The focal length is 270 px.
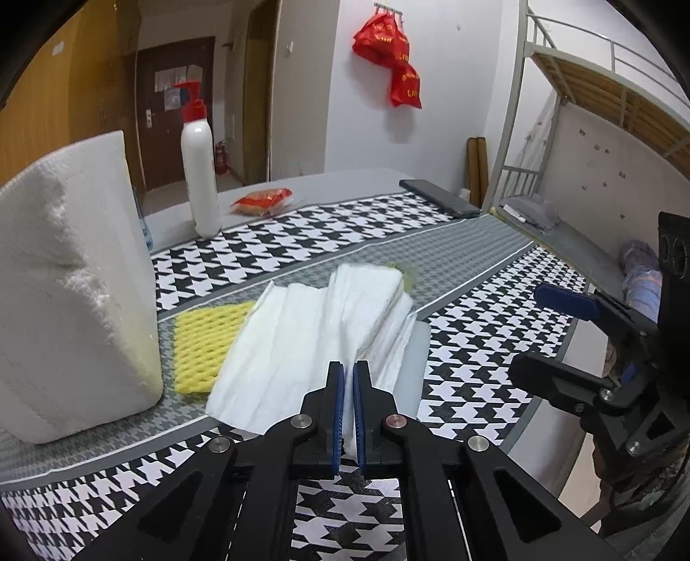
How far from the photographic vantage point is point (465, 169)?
1.969 metres

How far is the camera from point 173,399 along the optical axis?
0.143 metres

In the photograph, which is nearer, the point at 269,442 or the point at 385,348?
the point at 269,442

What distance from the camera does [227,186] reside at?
101.13 inches

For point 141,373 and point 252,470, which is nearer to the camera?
point 252,470

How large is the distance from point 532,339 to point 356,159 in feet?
4.662

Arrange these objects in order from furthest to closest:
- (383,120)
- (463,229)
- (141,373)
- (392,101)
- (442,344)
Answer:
(383,120) > (392,101) > (463,229) > (442,344) > (141,373)

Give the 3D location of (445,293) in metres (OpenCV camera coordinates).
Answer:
(0.097, -0.007, 0.250)

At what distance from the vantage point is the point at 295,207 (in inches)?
14.58

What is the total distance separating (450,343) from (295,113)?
167.4cm

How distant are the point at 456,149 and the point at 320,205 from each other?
1.962 m

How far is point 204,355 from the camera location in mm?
154

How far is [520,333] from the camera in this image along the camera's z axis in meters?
0.215

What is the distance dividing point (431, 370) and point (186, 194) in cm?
315.2

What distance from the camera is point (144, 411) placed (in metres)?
0.130

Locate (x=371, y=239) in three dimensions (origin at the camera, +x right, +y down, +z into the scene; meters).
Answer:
(0.029, -0.074, 0.315)

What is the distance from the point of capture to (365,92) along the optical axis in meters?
1.091
